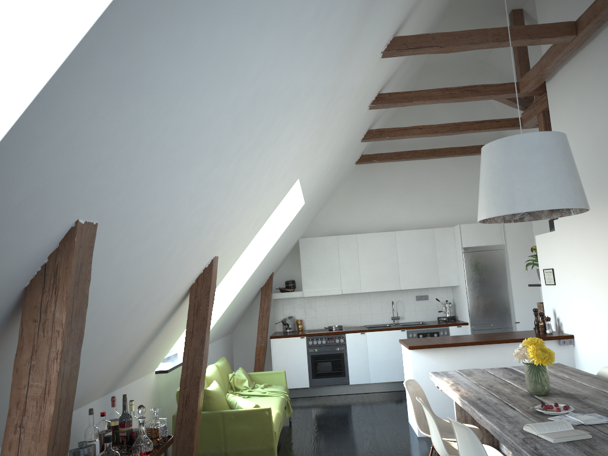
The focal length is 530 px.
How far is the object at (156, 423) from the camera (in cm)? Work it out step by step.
Endpoints: (155, 407), (156, 445)
True size ≈ 23.3 cm
Size in pixels = √((156 − 155)² + (445 − 407)²) = 38 px
Distance from the camera = focal length × true size / size in pixels = 530 × 23.3 / 38 = 325.0 cm
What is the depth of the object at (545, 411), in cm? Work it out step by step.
Endpoints: (534, 409), (561, 410)
True size ≈ 15.4 cm
Size in pixels = √((561 − 534)² + (410 − 409)²) = 27 px
Distance from the camera = focal length × true size / size in pixels = 530 × 15.4 / 27 = 302.3 cm
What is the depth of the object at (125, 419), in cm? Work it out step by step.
Endpoints: (125, 394), (125, 445)
True size ≈ 30.2 cm
Size in pixels = 445 − 394 = 51 px
Distance from the camera = focal length × true size / size in pixels = 530 × 30.2 / 51 = 313.8 cm
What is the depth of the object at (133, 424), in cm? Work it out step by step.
Endpoints: (132, 399), (135, 440)
True size ≈ 23.7 cm
Size in pixels = √((135 − 132)² + (440 − 399)²) = 41 px
Distance from the camera = focal length × true size / size in pixels = 530 × 23.7 / 41 = 306.4 cm
